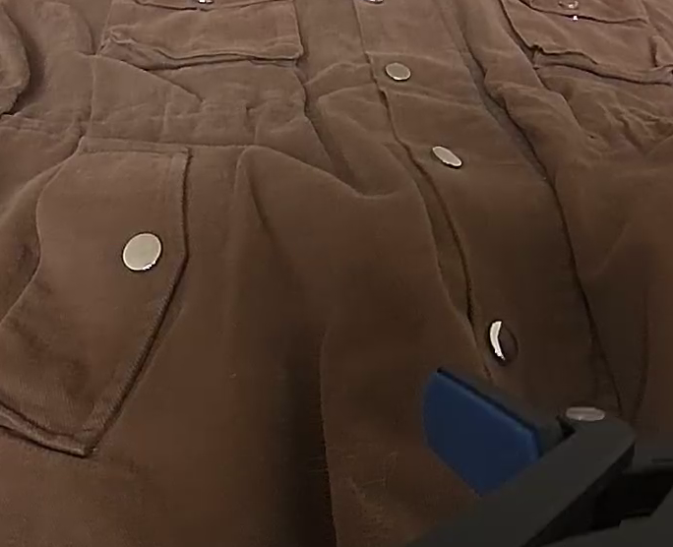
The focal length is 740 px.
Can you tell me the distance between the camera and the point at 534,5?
447 millimetres

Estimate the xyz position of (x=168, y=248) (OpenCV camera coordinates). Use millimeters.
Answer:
(-55, -8, 238)

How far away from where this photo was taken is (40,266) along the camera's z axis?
0.794 ft

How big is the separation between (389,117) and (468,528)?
0.929 ft

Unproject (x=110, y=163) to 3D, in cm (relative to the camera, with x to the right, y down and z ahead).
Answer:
(-8.6, -4.2, 27.1)

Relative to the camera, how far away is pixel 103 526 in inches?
7.33

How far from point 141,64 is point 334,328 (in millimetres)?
228

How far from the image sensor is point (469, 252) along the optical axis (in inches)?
9.90

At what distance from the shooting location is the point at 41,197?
0.26 metres

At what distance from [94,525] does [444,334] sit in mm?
116

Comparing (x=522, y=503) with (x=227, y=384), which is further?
(x=227, y=384)

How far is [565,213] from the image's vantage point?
0.908 feet

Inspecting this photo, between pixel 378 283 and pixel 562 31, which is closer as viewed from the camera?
pixel 378 283

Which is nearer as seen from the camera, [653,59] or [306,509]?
[306,509]

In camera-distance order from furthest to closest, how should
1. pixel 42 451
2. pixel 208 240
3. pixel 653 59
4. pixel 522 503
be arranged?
pixel 653 59 → pixel 208 240 → pixel 42 451 → pixel 522 503

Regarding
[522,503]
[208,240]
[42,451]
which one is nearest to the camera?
[522,503]

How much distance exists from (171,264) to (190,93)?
15.3 cm

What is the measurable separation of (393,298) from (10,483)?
0.417 feet

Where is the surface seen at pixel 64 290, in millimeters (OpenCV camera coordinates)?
(-91, 7, 235)

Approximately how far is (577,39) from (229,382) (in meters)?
0.32

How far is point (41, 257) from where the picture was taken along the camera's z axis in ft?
0.80

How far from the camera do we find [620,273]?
0.25 m

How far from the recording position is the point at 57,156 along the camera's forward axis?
308 millimetres
